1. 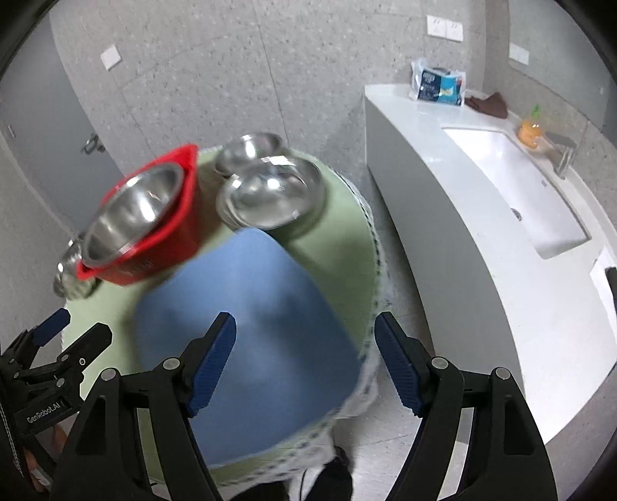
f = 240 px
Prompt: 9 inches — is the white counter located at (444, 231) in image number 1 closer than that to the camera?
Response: no

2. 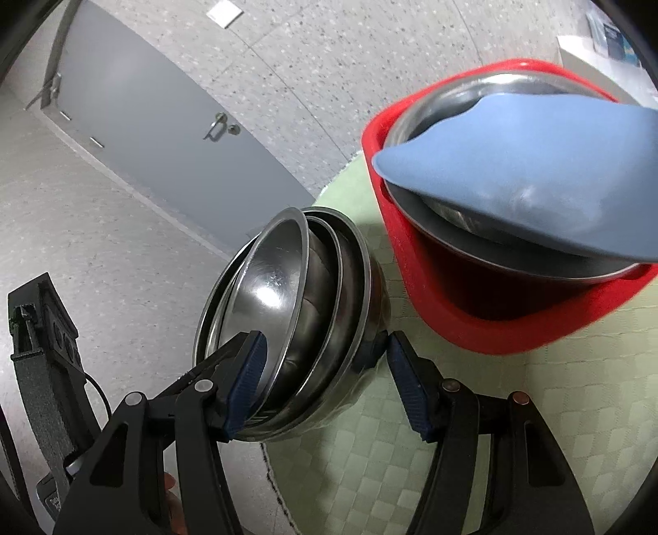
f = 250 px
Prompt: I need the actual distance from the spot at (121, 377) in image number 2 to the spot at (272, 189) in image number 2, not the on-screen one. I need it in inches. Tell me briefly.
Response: Just about 50.8 inches.

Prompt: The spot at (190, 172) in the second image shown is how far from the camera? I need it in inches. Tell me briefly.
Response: 42.7 inches, roughly.

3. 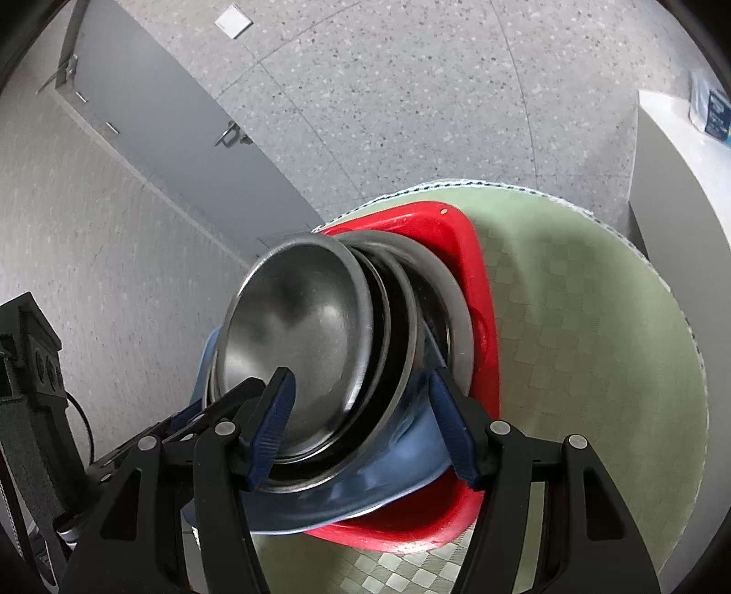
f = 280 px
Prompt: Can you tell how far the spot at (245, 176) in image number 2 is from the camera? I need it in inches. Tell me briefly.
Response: Its depth is about 43.3 inches.

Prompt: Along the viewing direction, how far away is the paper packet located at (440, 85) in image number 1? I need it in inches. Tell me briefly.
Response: Roughly 21.1 inches from the viewpoint.

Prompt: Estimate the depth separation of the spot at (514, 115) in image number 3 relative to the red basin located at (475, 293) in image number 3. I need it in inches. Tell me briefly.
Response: The gap is 14.2 inches.

